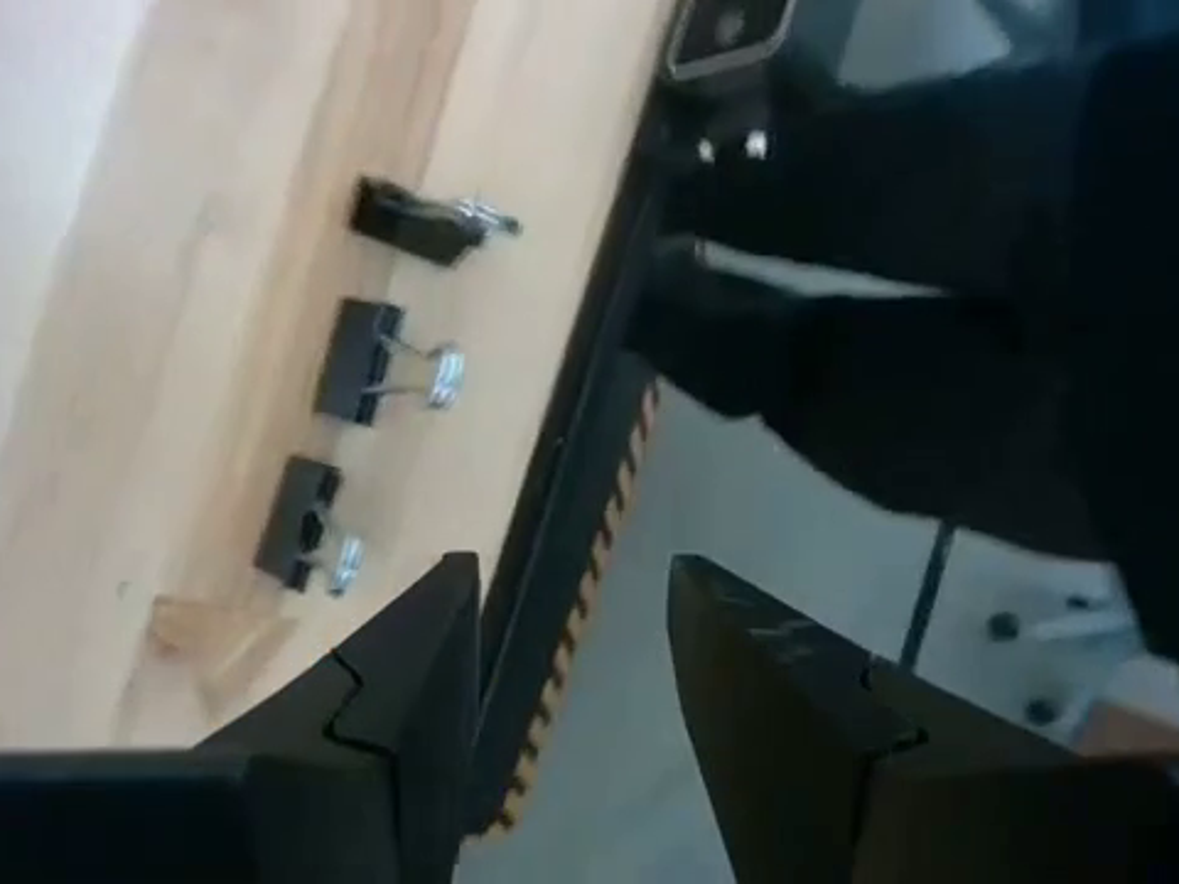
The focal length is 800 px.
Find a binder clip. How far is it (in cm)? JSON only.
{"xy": [431, 229], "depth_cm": 22.1}
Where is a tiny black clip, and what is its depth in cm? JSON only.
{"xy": [377, 367], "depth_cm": 21.1}
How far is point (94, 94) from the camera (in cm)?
18.5
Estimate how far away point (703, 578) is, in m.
0.095
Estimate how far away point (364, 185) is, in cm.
21.8
